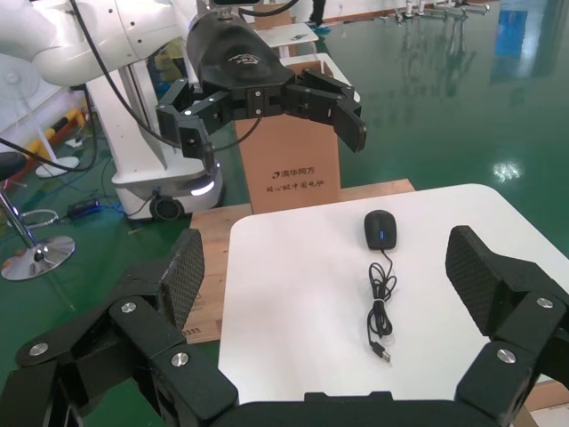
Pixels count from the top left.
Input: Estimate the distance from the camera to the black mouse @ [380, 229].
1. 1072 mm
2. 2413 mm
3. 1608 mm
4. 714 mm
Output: 4
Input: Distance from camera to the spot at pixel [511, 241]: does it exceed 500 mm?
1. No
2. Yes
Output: 2
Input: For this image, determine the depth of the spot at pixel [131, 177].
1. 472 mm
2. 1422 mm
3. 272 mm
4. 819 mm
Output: 2
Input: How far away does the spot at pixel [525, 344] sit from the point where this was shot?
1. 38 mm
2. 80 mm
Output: 2
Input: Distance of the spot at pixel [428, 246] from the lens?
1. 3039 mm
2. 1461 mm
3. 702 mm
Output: 3
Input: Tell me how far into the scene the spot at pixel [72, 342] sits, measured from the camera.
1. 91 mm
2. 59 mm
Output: 1
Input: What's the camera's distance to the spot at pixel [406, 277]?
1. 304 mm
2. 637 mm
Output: 2
